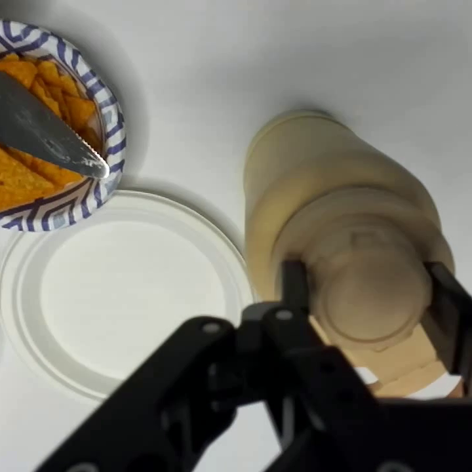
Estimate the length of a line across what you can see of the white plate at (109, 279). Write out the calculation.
Physical size ≈ 21.5 cm
Edges: (11, 344), (219, 229)
Size in pixels = √((219 − 11)² + (344 − 229)²) = 238 px
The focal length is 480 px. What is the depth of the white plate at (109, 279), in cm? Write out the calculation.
Distance from the camera = focal length × physical size / size in pixels = 480 × 21.5 / 238 = 43.4 cm
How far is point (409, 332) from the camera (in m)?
0.16
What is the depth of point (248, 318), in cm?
13.2
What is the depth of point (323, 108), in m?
0.38
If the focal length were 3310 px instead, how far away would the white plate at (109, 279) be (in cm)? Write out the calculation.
Distance from the camera = focal length × physical size / size in pixels = 3310 × 21.5 / 238 = 299.0 cm
